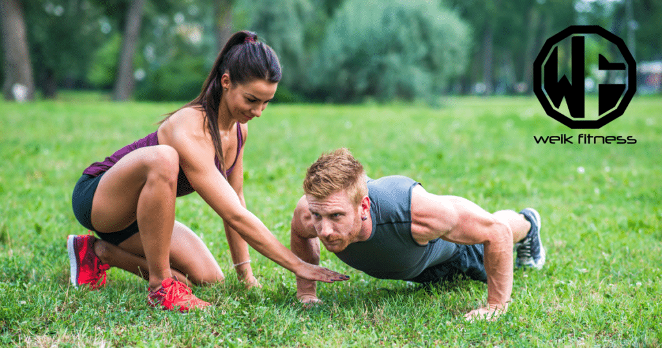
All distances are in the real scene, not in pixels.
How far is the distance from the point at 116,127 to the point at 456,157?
7.06 metres

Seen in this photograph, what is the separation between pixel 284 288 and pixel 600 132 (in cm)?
1035

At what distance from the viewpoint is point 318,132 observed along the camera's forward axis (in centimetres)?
1106

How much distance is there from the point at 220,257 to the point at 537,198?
403 centimetres

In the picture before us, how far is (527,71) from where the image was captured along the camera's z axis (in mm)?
63750

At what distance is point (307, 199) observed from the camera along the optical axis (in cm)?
299

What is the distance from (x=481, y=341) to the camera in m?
3.05

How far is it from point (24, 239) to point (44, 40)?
35.9 m

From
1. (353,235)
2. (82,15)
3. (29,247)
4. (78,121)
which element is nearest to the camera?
(353,235)

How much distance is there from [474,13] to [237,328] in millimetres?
54685

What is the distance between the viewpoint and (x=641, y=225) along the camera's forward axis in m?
5.43

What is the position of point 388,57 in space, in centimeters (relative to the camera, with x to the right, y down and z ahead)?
(235, -476, 2223)

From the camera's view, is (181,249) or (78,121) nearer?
(181,249)

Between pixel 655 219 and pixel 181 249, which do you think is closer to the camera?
pixel 181 249

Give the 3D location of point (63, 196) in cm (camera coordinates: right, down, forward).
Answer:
(-323, 28, 655)

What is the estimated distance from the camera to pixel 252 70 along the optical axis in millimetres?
3174

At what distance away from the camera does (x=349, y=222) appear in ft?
9.74

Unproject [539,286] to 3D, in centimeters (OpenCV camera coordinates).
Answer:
(150, 80, 389)

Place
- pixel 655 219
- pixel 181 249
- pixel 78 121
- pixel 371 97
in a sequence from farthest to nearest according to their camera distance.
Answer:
pixel 371 97
pixel 78 121
pixel 655 219
pixel 181 249

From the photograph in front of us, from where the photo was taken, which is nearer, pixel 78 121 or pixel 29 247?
pixel 29 247

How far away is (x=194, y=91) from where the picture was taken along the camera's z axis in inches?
1233

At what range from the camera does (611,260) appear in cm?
446

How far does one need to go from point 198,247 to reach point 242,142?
824mm
